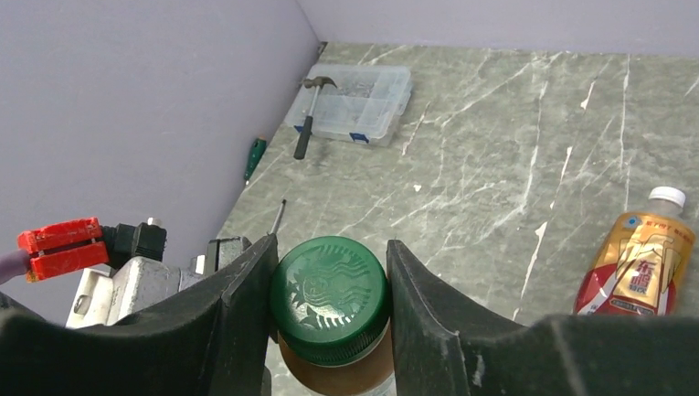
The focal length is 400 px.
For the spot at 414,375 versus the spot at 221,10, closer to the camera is the spot at 414,375.
